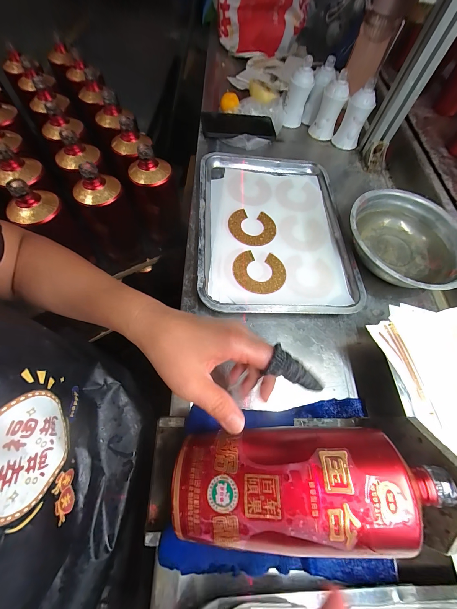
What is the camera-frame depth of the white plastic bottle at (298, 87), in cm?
55.8
